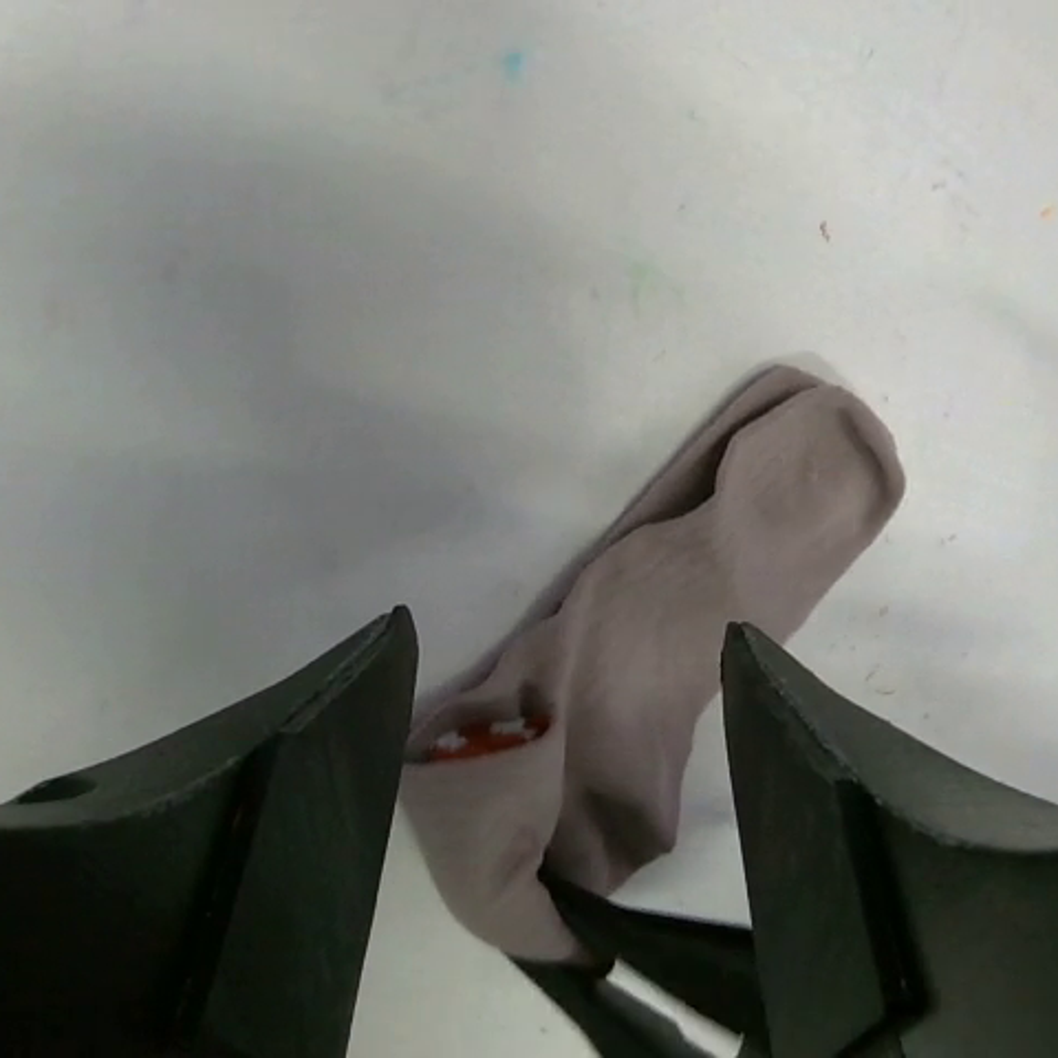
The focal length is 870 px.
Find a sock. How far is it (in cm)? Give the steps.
Pixel: (790, 483)
Edges: (447, 902), (857, 400)
Apparent span = √((857 - 447)² + (902 - 400)²) = 648 px
True span ≈ 18.5 cm
Distance from the camera = focal length · true span / apparent span = 870 · 18.5 / 648 = 24.8 cm
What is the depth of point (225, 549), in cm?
18.1
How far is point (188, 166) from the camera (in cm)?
15.3
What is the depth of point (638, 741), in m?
0.263
